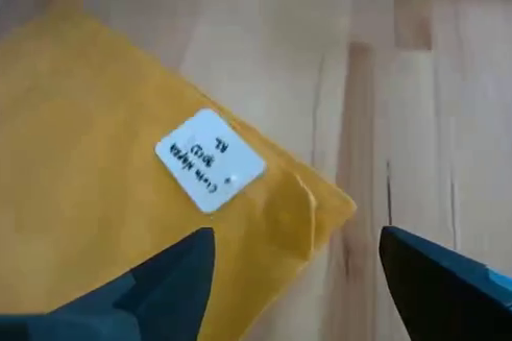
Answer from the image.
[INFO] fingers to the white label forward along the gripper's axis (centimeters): 7
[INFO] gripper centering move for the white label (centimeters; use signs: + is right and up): -5, 1
